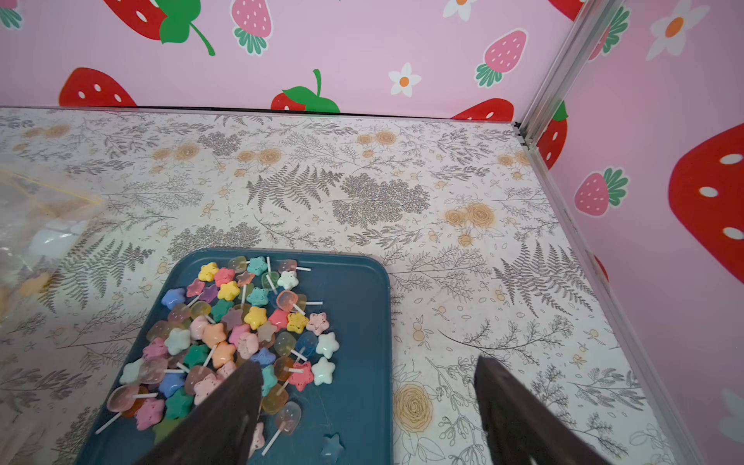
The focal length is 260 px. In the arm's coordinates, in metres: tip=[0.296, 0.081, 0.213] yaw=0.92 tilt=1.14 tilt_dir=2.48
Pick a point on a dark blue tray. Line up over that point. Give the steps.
Dark blue tray: pixel (347, 407)
Going straight down, the gripper lands at: (363, 424)
Offset right in the image ≈ -0.015 m
Offset up in the image ≈ 0.012 m
Image right, in the arm's axes = (cos(yaw), sin(yaw)) = (cos(0.92), sin(0.92)) = (0.606, 0.796)
Image up, in the arm's axes = (-sin(yaw), cos(yaw)) = (-0.796, 0.606)
Move = offset right * image right + offset up * image up = -0.015 * (0.606, 0.796) + 0.012 * (-0.796, 0.606) = (-0.019, -0.005) m
New position = tip + move = (0.296, 0.081) + (-0.019, -0.005) = (0.277, 0.076) m
Distance to move = sqrt((-0.019)^2 + (-0.005)^2) = 0.01965 m
Already lined up (within 0.02 m)? 0.01965 < 0.02, so yes
